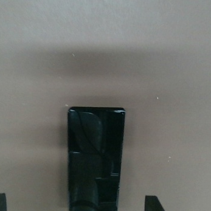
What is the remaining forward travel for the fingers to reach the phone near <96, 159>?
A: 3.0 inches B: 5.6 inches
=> B
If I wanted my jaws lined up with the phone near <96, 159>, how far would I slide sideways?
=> 0.6 inches right
